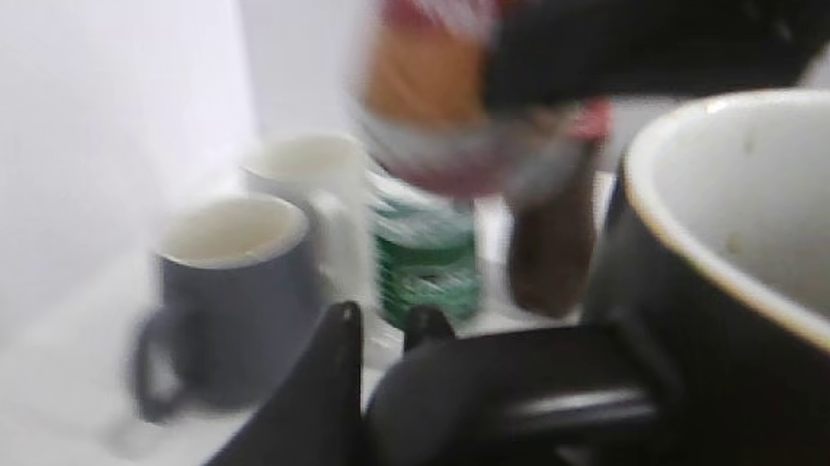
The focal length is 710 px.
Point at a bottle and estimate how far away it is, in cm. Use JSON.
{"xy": [425, 231], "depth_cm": 36.1}
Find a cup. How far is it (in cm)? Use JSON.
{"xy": [243, 304], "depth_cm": 34.8}
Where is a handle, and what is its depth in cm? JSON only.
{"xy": [156, 334], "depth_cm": 33.2}
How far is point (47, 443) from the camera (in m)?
0.358
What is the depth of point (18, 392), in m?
0.397
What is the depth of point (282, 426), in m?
0.080
